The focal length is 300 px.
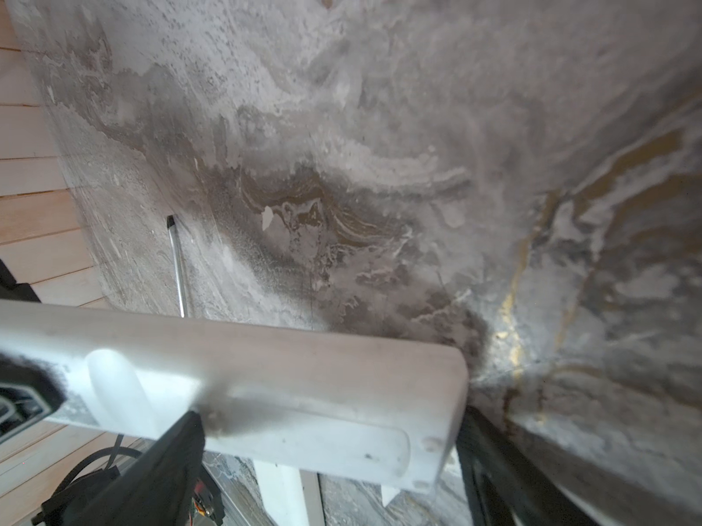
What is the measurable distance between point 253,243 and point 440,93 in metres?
0.105

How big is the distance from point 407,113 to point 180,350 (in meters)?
0.093

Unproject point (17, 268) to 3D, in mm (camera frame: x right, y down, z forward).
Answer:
(-542, 8, 433)

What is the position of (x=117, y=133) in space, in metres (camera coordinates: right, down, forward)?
(-0.185, -0.096, 0.216)

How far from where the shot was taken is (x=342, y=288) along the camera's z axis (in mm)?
117

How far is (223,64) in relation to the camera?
119 mm

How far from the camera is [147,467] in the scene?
6.6cm

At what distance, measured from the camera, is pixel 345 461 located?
0.088 meters

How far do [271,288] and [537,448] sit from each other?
0.384 ft

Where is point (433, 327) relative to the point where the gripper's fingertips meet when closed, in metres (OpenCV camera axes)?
(0.035, -0.029, 0.003)

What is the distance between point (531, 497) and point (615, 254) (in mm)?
51

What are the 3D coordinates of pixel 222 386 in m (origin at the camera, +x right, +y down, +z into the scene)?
(-0.038, 0.034, 0.084)

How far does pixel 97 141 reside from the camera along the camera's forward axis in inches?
9.94

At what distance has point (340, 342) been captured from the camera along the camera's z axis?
0.089m

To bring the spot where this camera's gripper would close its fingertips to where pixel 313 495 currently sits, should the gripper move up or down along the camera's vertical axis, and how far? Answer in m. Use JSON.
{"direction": "down", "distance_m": 0.081}

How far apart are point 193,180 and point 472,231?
0.154m

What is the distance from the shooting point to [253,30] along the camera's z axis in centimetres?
10.4

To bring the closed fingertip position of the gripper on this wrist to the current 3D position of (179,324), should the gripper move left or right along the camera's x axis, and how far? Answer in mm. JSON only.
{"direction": "left", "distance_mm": 47}

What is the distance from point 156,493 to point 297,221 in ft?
0.295

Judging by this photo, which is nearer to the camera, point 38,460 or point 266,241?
point 266,241

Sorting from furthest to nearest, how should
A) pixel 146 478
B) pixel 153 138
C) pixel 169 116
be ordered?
pixel 153 138 → pixel 169 116 → pixel 146 478

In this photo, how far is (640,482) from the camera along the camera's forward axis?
0.253 ft

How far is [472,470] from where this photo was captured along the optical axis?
90 millimetres

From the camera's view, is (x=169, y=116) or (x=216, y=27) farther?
(x=169, y=116)

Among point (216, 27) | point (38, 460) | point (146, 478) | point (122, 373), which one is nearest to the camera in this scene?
point (146, 478)

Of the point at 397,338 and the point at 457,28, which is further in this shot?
the point at 397,338

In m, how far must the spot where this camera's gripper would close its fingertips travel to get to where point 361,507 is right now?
0.097
